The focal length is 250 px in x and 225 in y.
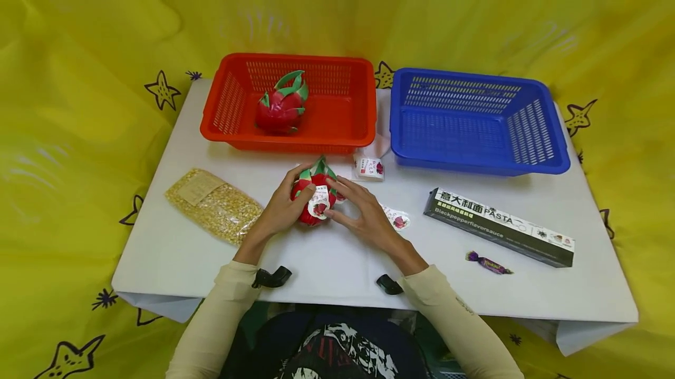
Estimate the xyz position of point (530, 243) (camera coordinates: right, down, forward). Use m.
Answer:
(0.382, 0.116, 0.482)

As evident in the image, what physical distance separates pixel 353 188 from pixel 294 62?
371 millimetres

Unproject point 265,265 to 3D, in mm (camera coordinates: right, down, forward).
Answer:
(-132, 163, 485)

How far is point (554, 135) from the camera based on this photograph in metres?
0.502

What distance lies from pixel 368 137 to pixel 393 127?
57 millimetres

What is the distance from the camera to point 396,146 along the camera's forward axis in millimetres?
491

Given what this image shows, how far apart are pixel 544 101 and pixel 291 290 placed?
69.0 cm

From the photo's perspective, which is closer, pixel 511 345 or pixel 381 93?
pixel 381 93

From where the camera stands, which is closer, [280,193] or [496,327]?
[280,193]

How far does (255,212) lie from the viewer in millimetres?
506

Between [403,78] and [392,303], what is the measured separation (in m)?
0.524

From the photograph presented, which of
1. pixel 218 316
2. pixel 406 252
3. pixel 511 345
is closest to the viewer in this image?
pixel 218 316

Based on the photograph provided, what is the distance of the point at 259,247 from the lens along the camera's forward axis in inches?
16.38

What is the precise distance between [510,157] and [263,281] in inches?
24.09

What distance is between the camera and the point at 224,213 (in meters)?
0.502

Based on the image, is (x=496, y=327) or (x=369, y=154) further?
(x=496, y=327)

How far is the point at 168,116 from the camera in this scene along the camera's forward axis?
61.8cm

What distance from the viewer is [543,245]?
1.577 feet

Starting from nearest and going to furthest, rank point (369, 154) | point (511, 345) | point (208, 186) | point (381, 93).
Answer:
point (208, 186) < point (369, 154) < point (381, 93) < point (511, 345)

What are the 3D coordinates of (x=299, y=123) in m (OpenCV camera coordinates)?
(-0.082, -0.179, 0.600)

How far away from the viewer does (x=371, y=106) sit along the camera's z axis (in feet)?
1.719

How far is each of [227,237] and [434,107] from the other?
1.980 ft

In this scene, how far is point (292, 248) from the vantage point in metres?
0.501
